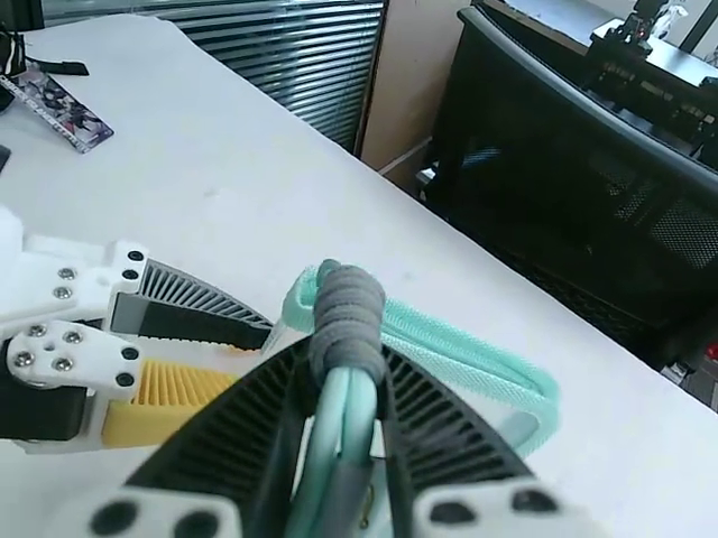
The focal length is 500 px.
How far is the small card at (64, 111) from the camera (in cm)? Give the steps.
Real span: about 10.1 cm
Endpoints: (21, 74), (99, 142)
Span in the image = sqrt((99 - 21)^2 + (142 - 74)^2) = 103 px
Distance = focal length * real span / span in the image = 500 * 10.1 / 103 = 49.0 cm
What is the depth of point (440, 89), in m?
1.335
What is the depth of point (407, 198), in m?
0.601
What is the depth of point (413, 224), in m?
0.572
